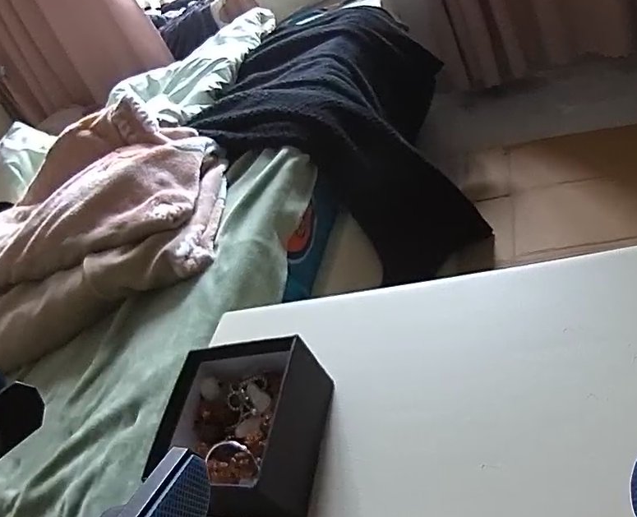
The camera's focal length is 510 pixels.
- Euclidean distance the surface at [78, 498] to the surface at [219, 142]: 55.7 centimeters
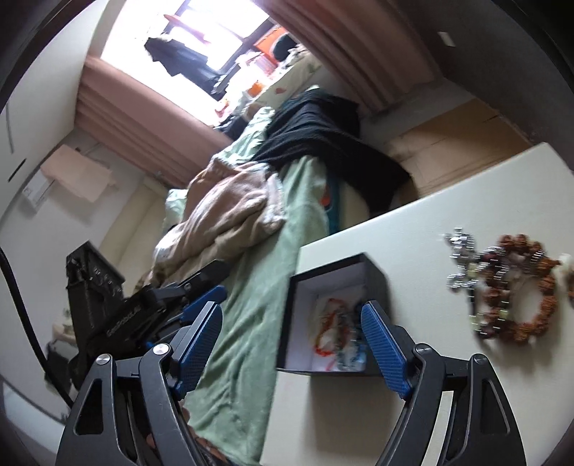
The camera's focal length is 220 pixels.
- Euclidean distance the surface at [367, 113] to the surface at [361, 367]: 153.3 centimeters
